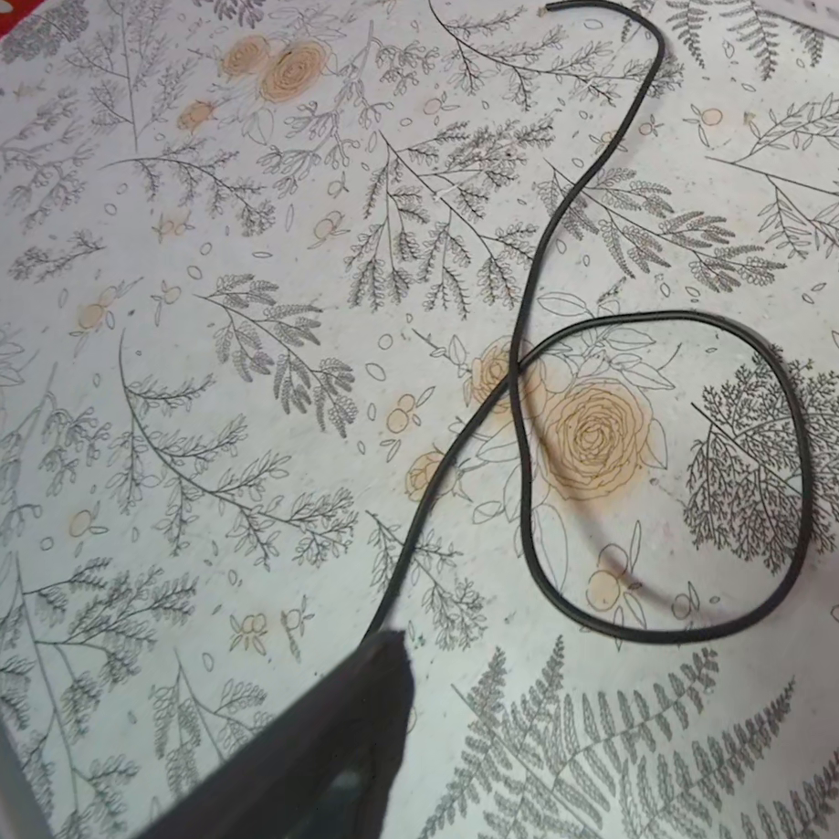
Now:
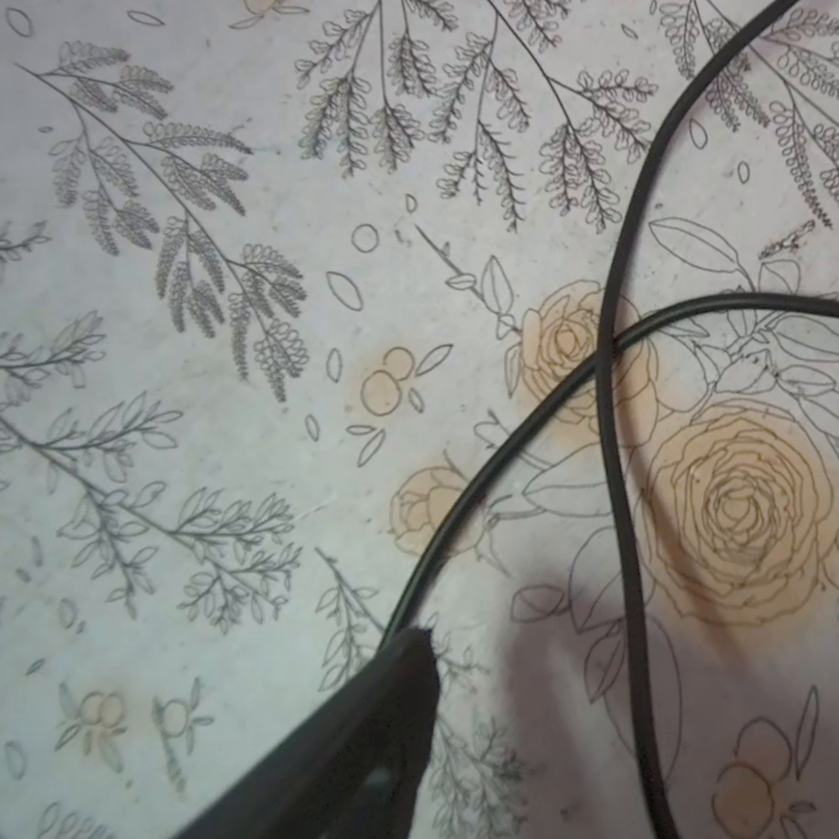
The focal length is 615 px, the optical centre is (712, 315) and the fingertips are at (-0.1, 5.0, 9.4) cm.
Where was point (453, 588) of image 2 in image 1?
[440, 514]
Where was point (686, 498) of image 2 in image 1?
[564, 437]
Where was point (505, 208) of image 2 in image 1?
[459, 308]
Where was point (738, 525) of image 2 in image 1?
[593, 445]
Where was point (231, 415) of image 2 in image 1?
[317, 451]
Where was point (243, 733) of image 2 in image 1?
[330, 618]
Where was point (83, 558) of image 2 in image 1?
[240, 546]
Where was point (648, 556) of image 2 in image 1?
[544, 472]
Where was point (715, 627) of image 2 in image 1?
[583, 501]
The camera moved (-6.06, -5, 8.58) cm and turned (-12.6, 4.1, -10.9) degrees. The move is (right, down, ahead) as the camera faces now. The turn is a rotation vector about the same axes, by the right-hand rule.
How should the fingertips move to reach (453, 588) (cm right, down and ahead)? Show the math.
Match in image 1: (440, 514)
Lens distortion: small
Corrected for the turn = (440, 514) rotated by (12.6, -4.1, 10.9) degrees = (376, 319)
Parallax in y = 319 - 588 = -269 px
Pixels from centre = 319 - 315 = 4 px
Depth = (focal length * move down - pixels from centre * move ahead) / parallax = (615 * (-5) - 4 * 8.58) / (-269) = (-3075 - 34.32) / (-269) = -3109.32 / (-269) = 11.6 cm
Right of the camera ~ -4.9 cm
Down from the camera ~ 4.8 cm
Offset = (right, down, depth) - fingertips = (-4.9, 4.8, 11.6) - (-0.1, 5.0, 9.4) = (-4.8, -0.2, 2.2) cm
Would closing now pinch that exact spot? no
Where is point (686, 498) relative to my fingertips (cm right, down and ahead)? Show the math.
Match in image 1: (564, 437)
Lens distortion: small
Corrected for the turn = (564, 437) rotated by (12.6, -4.1, 10.9) degrees = (511, 268)
Parallax in y = 268 - 498 = -230 px
Pixels from centre = 268 - 315 = -47 px
Depth = (focal length * move down - pixels from centre * move ahead) / parallax = (615 * (-5) - (-47) * 8.58) / (-230) = (-3075 - (-403.26)) / (-230) = -2671.74 / (-230) = 11.6 cm
Right of the camera ~ -0.5 cm
Down from the camera ~ 3.2 cm
Offset = (right, down, depth) - fingertips = (-0.5, 3.2, 11.6) - (-0.1, 5.0, 9.4) = (-0.4, -1.8, 2.2) cm
Would closing now pinch that exact spot? no
